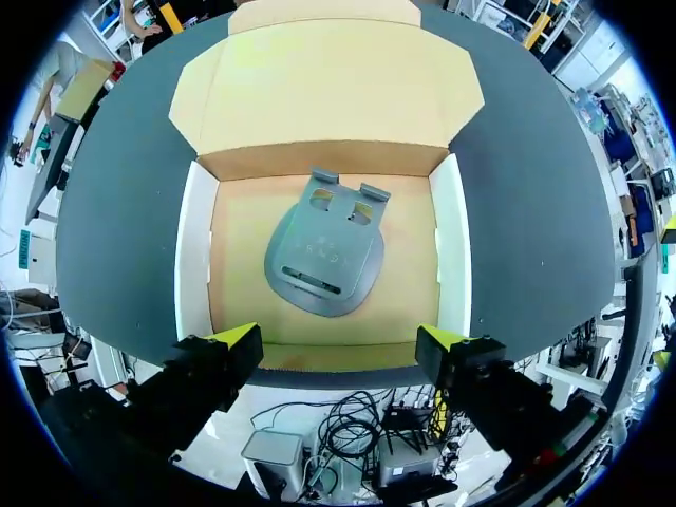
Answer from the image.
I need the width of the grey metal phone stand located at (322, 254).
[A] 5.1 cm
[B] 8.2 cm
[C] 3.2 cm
[B] 8.2 cm
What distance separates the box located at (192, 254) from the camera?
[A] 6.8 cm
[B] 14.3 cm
[B] 14.3 cm
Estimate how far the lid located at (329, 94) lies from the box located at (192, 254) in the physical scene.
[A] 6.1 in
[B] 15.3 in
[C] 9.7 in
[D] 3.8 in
[A] 6.1 in
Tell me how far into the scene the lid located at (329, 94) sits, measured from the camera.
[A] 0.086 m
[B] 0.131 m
[B] 0.131 m
